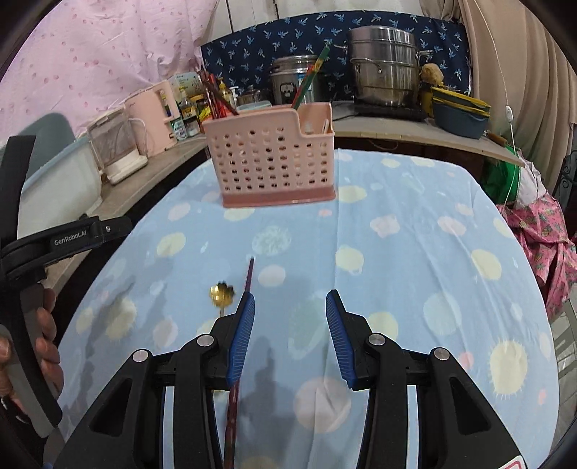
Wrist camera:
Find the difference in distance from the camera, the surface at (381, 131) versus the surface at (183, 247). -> Around 24.2 centimetres deeper.
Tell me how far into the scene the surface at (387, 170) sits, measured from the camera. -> Somewhere near 39.7 centimetres.
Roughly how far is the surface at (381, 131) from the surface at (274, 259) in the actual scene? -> They're about 51.4 centimetres apart.
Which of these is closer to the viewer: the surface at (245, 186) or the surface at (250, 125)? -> Closer: the surface at (250, 125)
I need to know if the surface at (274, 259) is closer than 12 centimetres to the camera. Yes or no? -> No
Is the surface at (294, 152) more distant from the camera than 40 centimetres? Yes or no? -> No
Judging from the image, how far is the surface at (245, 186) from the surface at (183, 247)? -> I get 13.1 centimetres.
